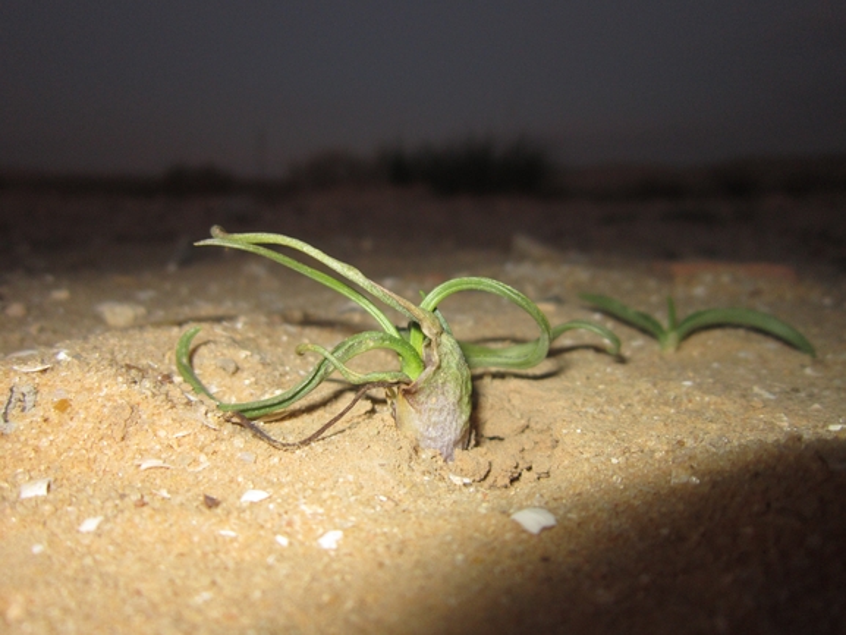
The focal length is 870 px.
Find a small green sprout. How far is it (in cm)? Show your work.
Location: (414, 346)
Opposite edges: (185, 333), (616, 351)
Size in pixels = √((616 − 185)² + (351 − 333)²) = 431 px
Real size ≈ 10.8 cm
Distance from the camera = focal length × real size ÷ size in pixels = 870 × 10.8 ÷ 431 = 21.8 cm
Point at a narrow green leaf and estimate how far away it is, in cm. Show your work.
Location: (323, 258)
Opposite edges: (211, 229), (437, 323)
Size in pixels = √((437 − 211)² + (323 − 229)²) = 245 px
Real size ≈ 5.9 cm
Distance from the camera = focal length × real size ÷ size in pixels = 870 × 5.9 ÷ 245 = 21.0 cm
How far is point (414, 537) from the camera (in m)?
0.188
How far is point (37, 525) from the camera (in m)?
0.188
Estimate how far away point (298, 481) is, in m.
0.207
